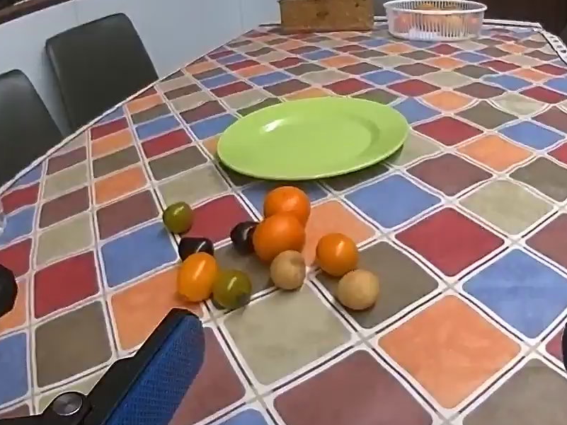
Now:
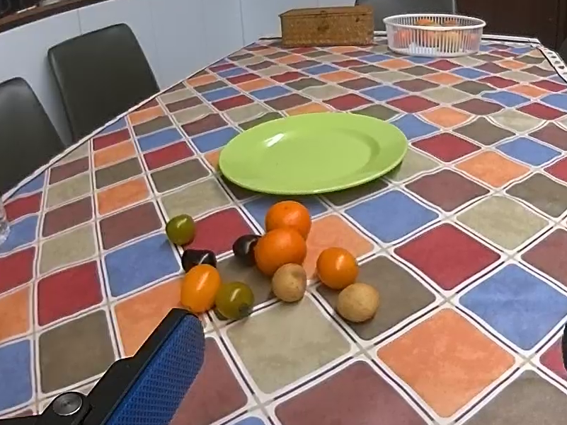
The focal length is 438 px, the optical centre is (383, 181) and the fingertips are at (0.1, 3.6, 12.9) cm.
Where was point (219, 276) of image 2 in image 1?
[217, 264]
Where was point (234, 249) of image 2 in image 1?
[232, 237]
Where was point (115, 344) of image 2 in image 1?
[111, 335]
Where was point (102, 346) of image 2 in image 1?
[98, 338]
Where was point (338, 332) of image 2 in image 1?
[338, 320]
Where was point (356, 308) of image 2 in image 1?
[356, 296]
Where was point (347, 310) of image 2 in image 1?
[348, 298]
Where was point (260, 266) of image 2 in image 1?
[259, 254]
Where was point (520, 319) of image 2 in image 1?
[525, 306]
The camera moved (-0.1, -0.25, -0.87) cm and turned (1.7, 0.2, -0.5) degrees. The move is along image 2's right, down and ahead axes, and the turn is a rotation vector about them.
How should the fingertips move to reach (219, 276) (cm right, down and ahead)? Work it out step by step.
Match in image 1: (217, 264)
Lens distortion: too large to triangulate
Depth ≈ 30.2 cm
Right of the camera ≈ -12.1 cm
Down from the camera ≈ 7.0 cm
Offset = (right, down, depth) - fingertips = (-12.1, 7.0, 30.2) - (0.1, 3.6, 12.9) = (-12.2, 3.4, 17.3) cm
Would the fingertips close on that exact spot? no
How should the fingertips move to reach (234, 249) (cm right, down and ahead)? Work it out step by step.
Match in image 1: (232, 237)
Lens distortion: small
Without the rotation = (232, 237) rotated by (-1.7, -0.2, 0.5) degrees = (229, 249)
Shift in x = 229 - 234 = -5 px, too small to triangulate
Depth ≈ 33.8 cm
Right of the camera ≈ -12.1 cm
Down from the camera ≈ 5.5 cm
Offset = (right, down, depth) - fingertips = (-12.1, 5.5, 33.8) - (0.1, 3.6, 12.9) = (-12.2, 1.9, 20.9) cm
Would the fingertips close on that exact spot? no
